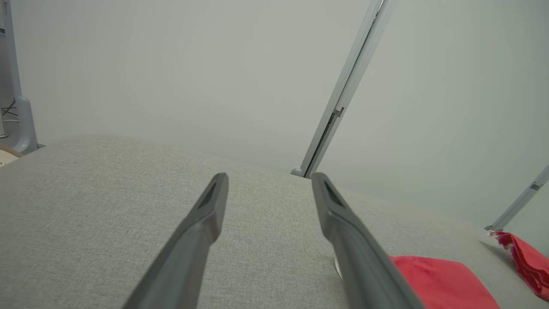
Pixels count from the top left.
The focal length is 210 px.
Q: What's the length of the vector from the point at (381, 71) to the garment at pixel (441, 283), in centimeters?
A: About 63.3 cm.
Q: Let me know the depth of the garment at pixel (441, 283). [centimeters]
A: About 23.5 cm.
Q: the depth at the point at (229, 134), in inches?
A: About 28.7 in.
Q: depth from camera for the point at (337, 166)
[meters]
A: About 0.813 m.
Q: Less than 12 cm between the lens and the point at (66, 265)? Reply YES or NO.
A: NO.
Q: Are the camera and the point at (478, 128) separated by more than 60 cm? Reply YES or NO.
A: YES.
